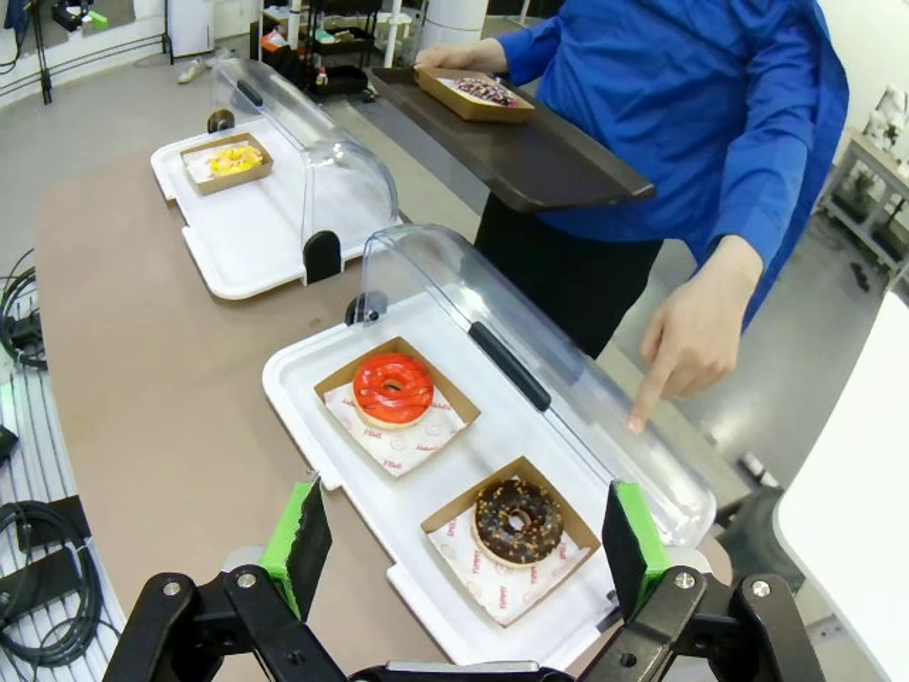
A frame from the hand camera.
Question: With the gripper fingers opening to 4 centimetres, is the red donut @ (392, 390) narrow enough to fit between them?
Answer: No

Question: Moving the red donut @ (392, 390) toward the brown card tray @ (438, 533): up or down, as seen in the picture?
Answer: down

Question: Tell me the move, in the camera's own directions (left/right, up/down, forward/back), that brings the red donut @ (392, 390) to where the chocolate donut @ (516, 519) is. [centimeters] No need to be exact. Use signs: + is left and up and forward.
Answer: (-13, -13, -7)

